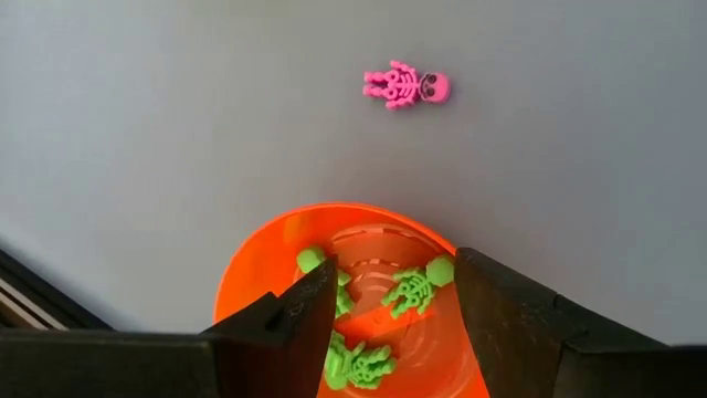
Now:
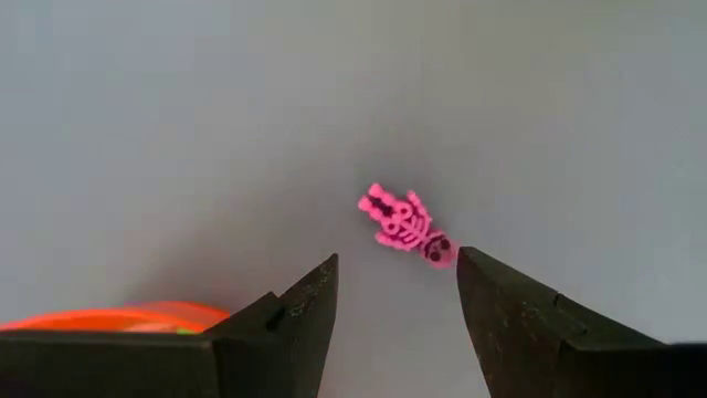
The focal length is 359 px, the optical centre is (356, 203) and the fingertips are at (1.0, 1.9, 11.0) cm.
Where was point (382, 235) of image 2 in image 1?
[388, 102]
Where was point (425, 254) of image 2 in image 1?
[423, 95]
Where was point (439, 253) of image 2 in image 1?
[432, 88]
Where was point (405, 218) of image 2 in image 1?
[396, 80]
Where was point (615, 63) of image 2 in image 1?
out of view
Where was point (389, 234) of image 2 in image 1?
[392, 98]
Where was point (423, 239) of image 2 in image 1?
[416, 86]
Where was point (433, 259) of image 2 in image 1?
[430, 95]
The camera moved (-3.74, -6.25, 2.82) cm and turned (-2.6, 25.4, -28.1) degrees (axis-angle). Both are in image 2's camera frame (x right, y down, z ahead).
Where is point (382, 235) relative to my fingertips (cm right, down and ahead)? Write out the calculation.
Same point in image 1: (388, 102)
Lens distortion: small
With the camera's turn undone = (388, 102) rotated by (2.6, -25.4, 28.1) degrees = (281, 70)
Disparity in y = 70 - 235 = -165 px
Pixels from centre = 70 - 203 = -133 px
Depth = (focal length * move down - pixels from centre * move ahead) / disparity = (359 * (-6.25) - (-133) * 2.82) / (-165) = (-2243.75 - (-375.06)) / (-165) = -1868.69 / (-165) = 11.3 cm
Right of the camera = (x - centre x) * depth / focal length = (382 - 356) * 11.3 / 359 = 0.8 cm
Down from the camera = (y - centre y) * depth / focal length = (235 - 203) * 11.3 / 359 = 1.0 cm
From the fingertips = (right, down, depth) - fingertips = (0.8, 1.0, 11.3) - (1.0, 1.9, 11.0) = (-0.2, -0.9, 0.3) cm
Would closing now pinch that exact spot? maybe
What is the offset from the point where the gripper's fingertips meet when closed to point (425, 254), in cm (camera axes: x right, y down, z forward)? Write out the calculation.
Same point in image 1: (423, 95)
Lens distortion: small
With the camera's turn undone = (423, 95) rotated by (2.6, -25.4, 28.1) degrees = (315, 85)
Disparity in y = 85 - 254 = -169 px
Pixels from centre = 85 - 203 = -118 px
Depth = (focal length * move down - pixels from centre * move ahead) / disparity = (359 * (-6.25) - (-118) * 2.82) / (-169) = (-2243.75 - (-332.76)) / (-169) = -1910.99 / (-169) = 11.3 cm
Right of the camera = (x - centre x) * depth / focal length = (425 - 356) * 11.3 / 359 = 2.2 cm
Down from the camera = (y - centre y) * depth / focal length = (254 - 203) * 11.3 / 359 = 1.6 cm
From the fingertips = (right, down, depth) - fingertips = (2.2, 1.6, 11.3) - (1.0, 1.9, 11.0) = (1.2, -0.3, 0.3) cm
Would closing now pinch that exact spot? yes
